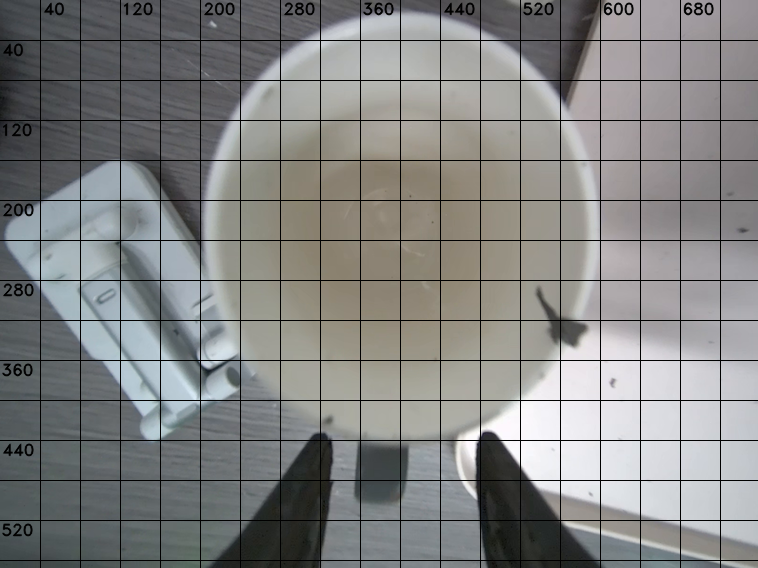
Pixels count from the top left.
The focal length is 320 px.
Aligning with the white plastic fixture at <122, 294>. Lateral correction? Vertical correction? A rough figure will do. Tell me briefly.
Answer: Roughly 12 centimeters to the left and 2 centimeters up.
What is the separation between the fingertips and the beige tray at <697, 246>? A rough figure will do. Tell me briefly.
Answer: Around 20 centimeters, I'd say.
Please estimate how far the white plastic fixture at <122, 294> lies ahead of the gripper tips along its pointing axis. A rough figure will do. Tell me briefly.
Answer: Around 6 centimeters to go.
